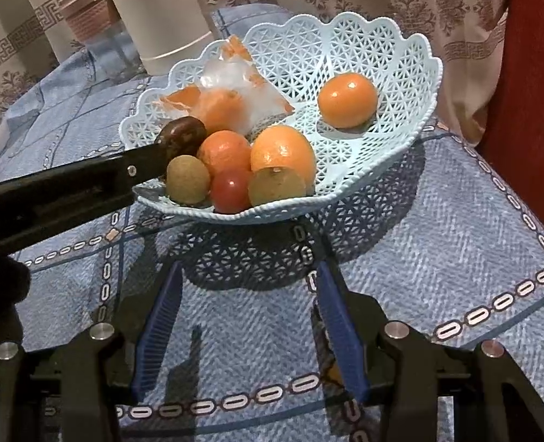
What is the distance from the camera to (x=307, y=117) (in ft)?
0.81

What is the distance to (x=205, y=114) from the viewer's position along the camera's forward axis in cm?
21.8

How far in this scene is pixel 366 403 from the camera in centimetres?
6.8

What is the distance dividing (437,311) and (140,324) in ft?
0.40

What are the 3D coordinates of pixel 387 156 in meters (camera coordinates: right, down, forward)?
(0.046, -0.024, 0.124)

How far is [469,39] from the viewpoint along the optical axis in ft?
2.17

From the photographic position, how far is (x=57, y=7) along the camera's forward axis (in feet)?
1.36

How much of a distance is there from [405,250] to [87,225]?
22.9 cm

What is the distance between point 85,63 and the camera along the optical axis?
498 millimetres

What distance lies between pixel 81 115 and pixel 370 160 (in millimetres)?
391

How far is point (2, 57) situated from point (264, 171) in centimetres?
73.5

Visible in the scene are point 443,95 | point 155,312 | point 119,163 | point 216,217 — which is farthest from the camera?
point 443,95

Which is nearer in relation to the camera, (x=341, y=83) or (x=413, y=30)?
(x=341, y=83)

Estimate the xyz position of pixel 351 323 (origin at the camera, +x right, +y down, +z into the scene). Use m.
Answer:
(0.022, 0.028, 0.086)

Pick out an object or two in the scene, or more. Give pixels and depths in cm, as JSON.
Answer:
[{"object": "tabletop", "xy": [468, 262], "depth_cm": 14.4}]

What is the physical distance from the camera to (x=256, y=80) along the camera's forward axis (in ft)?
0.74

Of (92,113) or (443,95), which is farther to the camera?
(443,95)

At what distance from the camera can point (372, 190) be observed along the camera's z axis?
189 mm
